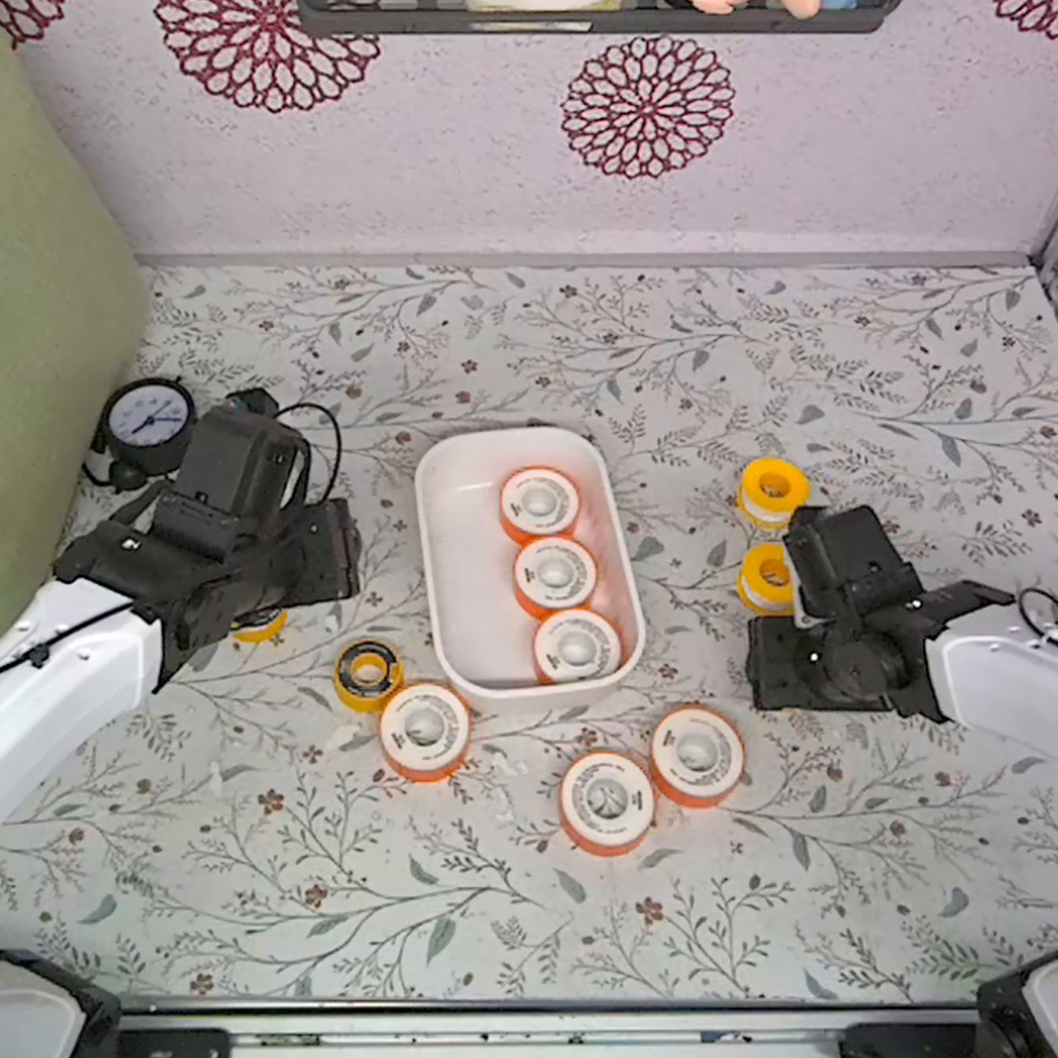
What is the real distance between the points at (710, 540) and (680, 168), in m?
0.402
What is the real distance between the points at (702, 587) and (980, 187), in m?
0.560
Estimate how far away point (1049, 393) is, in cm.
113.2
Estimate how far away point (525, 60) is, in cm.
110.9
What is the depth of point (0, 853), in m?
0.853
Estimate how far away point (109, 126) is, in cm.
114.8
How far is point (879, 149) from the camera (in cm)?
118.9
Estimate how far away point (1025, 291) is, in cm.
122.5
